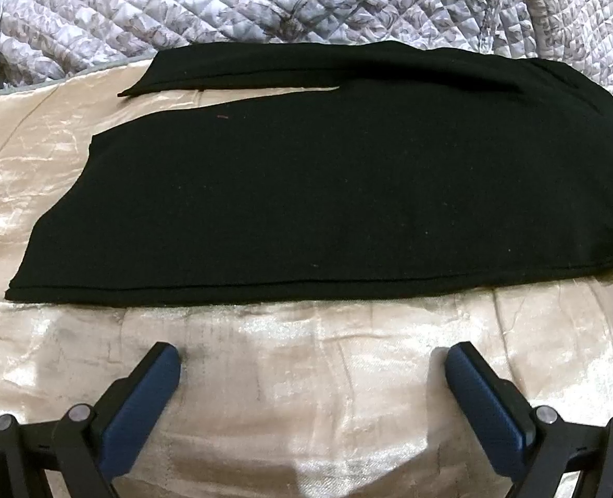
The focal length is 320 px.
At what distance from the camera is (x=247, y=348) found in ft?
0.349

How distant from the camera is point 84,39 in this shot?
28.2cm

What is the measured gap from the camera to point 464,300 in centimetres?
11.7

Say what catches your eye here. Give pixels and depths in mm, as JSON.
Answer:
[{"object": "black pants", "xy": [342, 190], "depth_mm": 149}, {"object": "shiny gold cloth", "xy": [263, 414], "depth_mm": 91}]

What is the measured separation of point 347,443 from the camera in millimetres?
85

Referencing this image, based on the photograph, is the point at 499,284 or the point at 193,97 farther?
the point at 193,97

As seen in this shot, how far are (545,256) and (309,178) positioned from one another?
4.85 inches

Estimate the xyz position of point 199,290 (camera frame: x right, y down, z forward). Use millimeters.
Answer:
(-41, 16, 118)

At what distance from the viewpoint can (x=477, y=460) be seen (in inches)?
3.05

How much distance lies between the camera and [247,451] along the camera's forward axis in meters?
0.083

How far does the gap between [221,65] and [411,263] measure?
0.238 metres

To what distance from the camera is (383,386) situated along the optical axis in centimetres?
9.6

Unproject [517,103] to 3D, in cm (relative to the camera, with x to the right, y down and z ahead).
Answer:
(18.9, -13.1, 21.9)

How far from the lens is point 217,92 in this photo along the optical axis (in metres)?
0.235

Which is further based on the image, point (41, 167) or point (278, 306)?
point (41, 167)

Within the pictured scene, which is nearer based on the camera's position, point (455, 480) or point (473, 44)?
point (455, 480)

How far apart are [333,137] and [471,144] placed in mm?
88

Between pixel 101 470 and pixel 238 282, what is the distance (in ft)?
0.271
